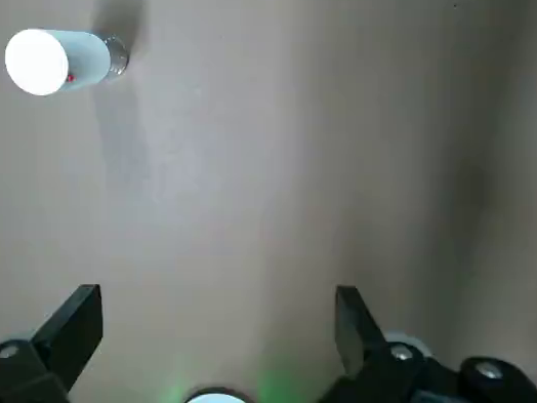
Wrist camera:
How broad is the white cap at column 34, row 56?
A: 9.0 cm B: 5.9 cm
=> B
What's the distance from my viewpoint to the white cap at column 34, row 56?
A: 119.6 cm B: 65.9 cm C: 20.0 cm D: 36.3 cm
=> D
